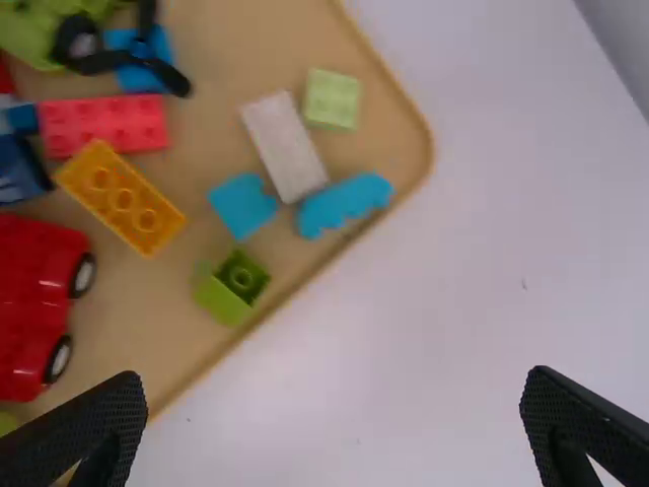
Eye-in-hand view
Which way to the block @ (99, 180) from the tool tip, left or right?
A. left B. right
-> A
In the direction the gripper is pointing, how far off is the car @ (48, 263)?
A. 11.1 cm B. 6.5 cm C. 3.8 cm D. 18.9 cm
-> A
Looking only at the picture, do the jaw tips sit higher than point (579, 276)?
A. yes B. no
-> B
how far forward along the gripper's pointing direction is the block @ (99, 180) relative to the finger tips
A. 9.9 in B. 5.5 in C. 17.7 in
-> B
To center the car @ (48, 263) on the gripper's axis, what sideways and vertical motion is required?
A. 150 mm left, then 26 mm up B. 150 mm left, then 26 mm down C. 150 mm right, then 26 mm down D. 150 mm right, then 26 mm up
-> B
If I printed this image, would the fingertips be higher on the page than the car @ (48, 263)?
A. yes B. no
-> B
